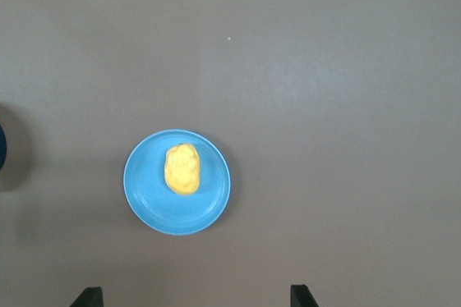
How wide does the hand have to open to take the potato at (182, 171), in millimetres? -> 61
Estimate the distance from the camera to the plate at (209, 203). (Unit: millimetres) -> 598
What is the real-world size of the potato at (182, 171) at its longest, in millimetres? -> 89
Depth reading at the potato at (182, 171), in millimetres? -> 543
